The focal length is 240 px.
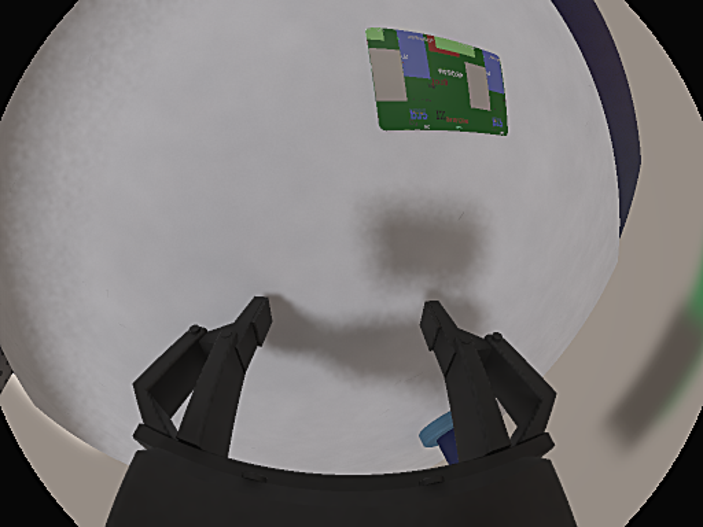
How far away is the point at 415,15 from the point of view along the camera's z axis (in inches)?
2.64

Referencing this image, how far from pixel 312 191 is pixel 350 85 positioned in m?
0.051

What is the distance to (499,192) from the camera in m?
0.123

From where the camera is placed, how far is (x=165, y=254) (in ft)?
0.295

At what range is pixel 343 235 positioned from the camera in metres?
0.110

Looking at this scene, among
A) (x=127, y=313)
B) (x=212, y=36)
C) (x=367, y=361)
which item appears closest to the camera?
(x=212, y=36)

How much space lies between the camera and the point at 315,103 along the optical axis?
81 millimetres

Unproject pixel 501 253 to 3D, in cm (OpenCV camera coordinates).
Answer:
(10.7, -0.7, 14.5)

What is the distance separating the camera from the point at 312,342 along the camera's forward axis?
0.439 ft

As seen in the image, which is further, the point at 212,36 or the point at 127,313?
the point at 127,313

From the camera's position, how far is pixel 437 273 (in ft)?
0.445

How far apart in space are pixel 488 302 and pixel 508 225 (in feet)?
0.208

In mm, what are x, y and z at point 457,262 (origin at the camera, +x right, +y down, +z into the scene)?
(66, 0, 137)

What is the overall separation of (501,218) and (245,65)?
0.166 meters

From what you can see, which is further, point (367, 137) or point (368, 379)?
point (368, 379)

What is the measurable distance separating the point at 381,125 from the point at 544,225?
0.528 feet

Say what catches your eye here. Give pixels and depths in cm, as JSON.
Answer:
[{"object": "card", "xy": [435, 84], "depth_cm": 8.6}]

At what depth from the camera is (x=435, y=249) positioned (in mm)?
128
